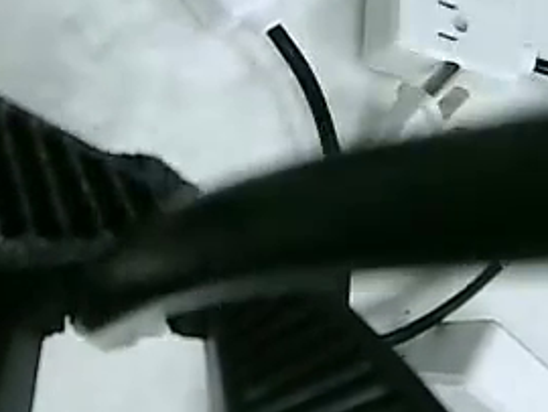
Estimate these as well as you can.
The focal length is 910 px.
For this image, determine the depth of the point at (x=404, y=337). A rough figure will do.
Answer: It's about 27 centimetres away.
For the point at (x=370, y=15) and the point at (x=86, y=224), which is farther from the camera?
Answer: That's the point at (x=370, y=15).
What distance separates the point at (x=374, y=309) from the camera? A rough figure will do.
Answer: That's 27 centimetres.
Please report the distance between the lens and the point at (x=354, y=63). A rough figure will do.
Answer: About 30 centimetres.
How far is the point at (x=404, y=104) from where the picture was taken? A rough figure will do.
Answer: That's 29 centimetres.
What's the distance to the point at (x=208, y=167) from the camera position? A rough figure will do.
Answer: Roughly 27 centimetres.
